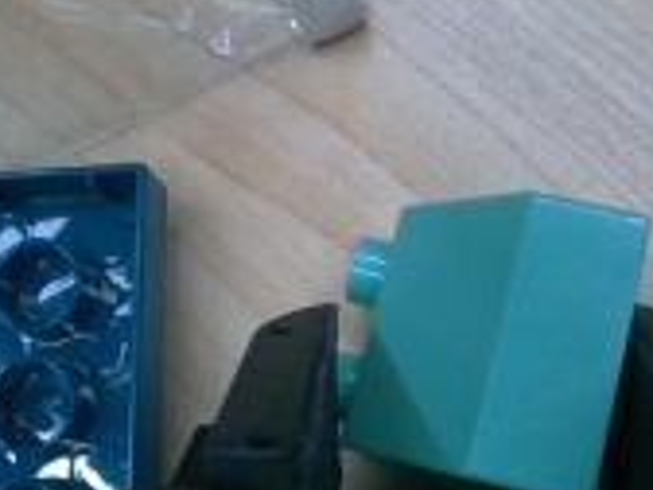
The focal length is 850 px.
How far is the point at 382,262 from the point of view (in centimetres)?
9.8

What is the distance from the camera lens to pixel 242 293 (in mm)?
124

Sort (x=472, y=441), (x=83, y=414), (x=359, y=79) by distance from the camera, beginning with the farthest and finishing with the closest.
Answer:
(x=359, y=79) > (x=83, y=414) > (x=472, y=441)

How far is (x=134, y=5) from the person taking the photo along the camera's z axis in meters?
0.14

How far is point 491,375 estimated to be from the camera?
0.249 feet

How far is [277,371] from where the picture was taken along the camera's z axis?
0.08 m

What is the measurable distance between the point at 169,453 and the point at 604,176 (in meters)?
0.07

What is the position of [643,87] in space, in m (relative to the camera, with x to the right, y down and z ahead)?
(0.047, -0.023, 0.124)

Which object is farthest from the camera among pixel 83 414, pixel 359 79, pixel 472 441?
pixel 359 79

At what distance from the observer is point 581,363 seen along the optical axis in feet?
0.25

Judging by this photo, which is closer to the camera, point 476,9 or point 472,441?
point 472,441

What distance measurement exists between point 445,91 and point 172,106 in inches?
1.65

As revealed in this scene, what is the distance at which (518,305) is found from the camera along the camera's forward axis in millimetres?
77

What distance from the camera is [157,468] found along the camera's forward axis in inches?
4.58

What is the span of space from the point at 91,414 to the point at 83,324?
0.040ft

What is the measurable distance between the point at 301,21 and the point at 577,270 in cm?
6.8

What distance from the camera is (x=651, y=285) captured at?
115 mm

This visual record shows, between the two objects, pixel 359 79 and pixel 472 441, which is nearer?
pixel 472 441

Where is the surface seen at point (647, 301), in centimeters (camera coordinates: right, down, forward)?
(4.5, 0.8, 11.5)

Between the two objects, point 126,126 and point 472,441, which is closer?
point 472,441

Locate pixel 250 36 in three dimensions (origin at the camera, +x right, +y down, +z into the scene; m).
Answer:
(-0.011, -0.032, 0.135)
